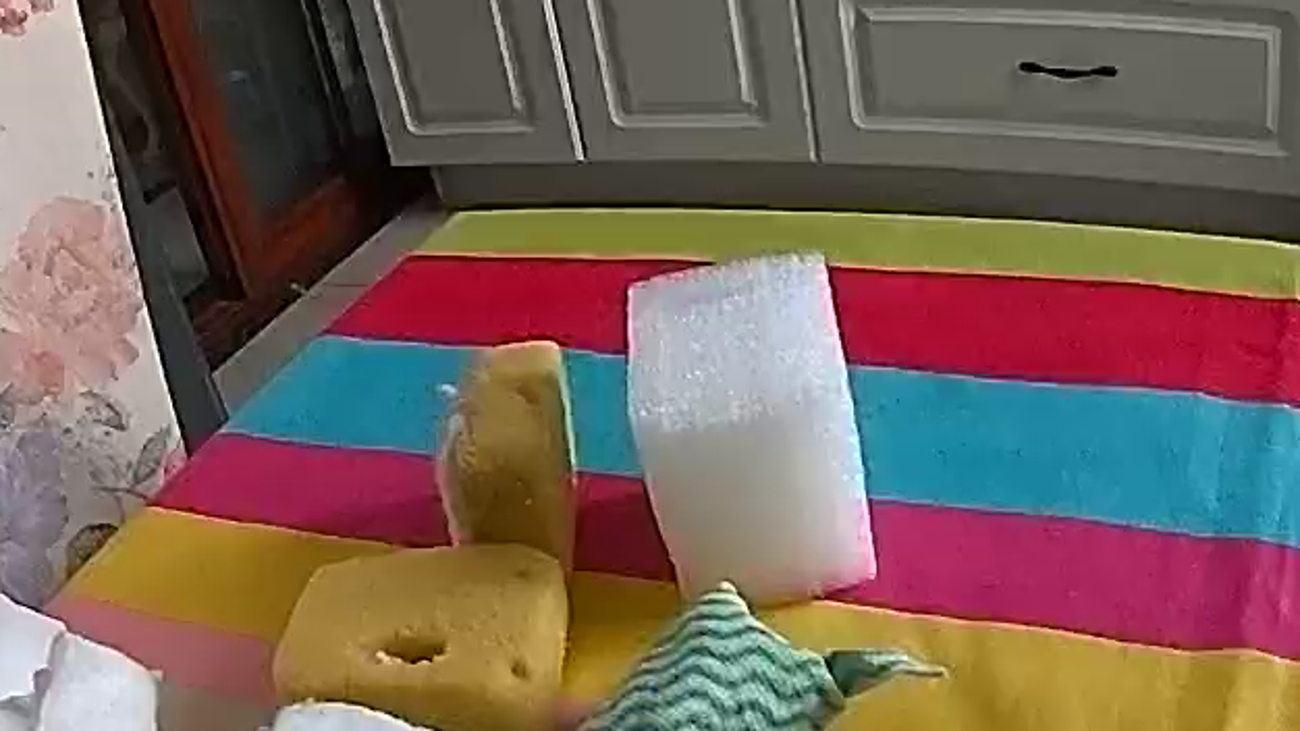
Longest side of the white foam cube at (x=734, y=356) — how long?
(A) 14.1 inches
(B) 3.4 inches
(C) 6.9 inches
(B) 3.4 inches
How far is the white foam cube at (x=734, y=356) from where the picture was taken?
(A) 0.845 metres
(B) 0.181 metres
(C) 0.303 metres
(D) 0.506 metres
(C) 0.303 metres
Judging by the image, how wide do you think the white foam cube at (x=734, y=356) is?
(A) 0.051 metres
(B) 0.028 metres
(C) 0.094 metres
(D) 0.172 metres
(A) 0.051 metres
